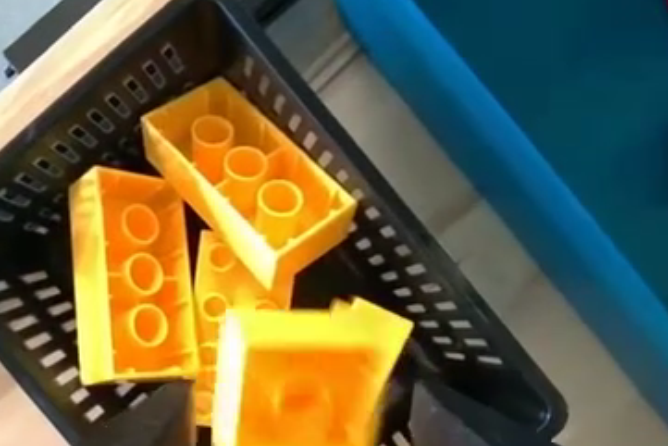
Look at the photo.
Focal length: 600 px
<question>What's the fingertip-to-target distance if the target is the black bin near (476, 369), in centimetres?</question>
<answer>approximately 9.4cm</answer>
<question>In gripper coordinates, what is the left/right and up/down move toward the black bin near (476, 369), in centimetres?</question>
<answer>right by 5.6cm; down by 2.5cm</answer>
